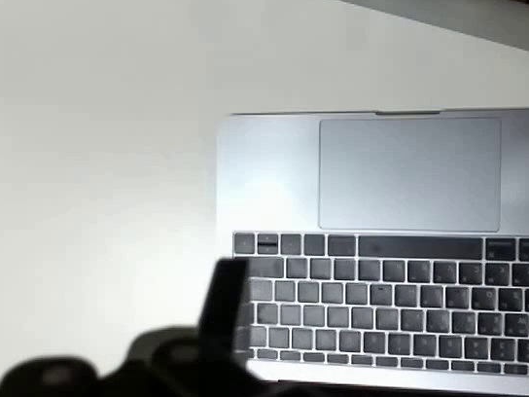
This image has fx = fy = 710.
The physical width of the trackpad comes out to 8.4 centimeters.
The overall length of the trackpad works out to 13.6 centimeters.
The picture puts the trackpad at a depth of 54.3 centimeters.
